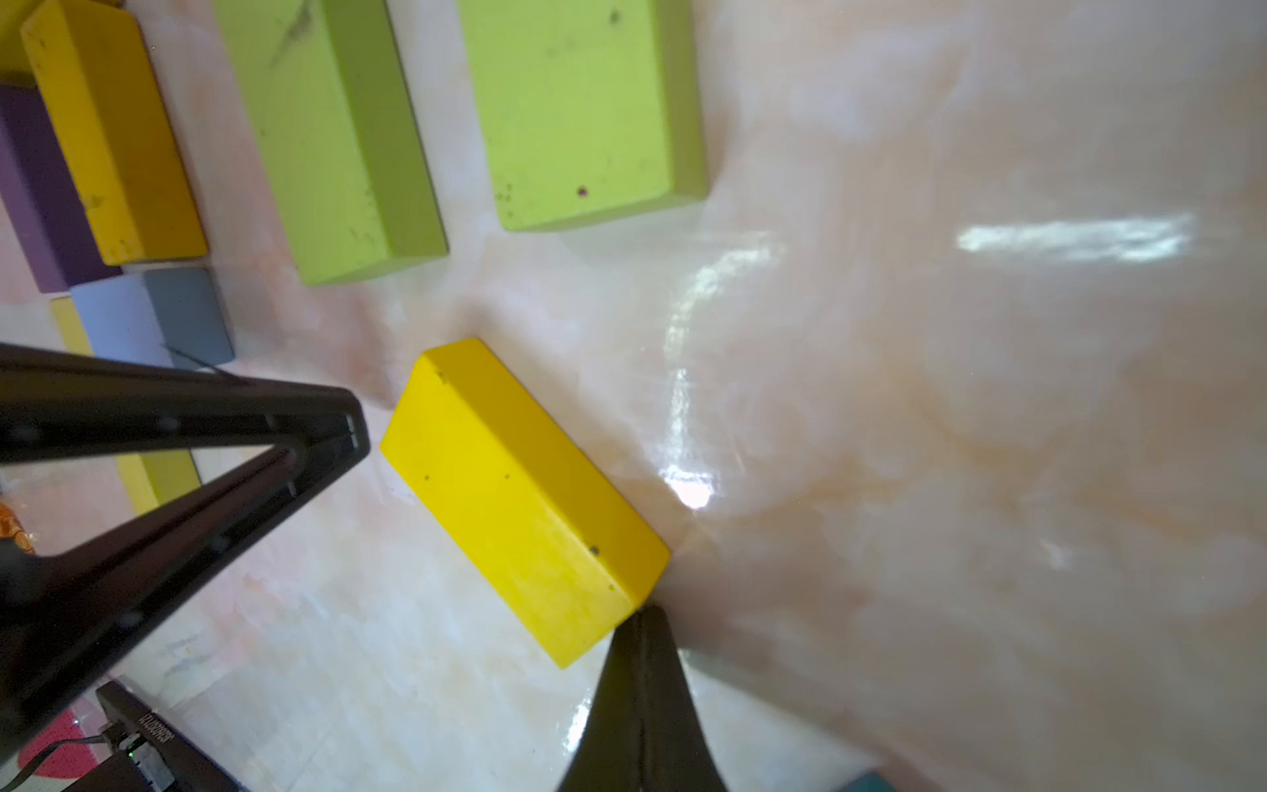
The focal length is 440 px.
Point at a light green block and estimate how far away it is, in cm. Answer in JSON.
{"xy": [314, 59], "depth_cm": 8.0}
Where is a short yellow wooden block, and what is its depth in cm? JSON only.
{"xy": [160, 474], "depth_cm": 17.4}
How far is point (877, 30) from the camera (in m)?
0.057
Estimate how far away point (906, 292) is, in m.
0.063
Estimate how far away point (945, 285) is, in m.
0.061
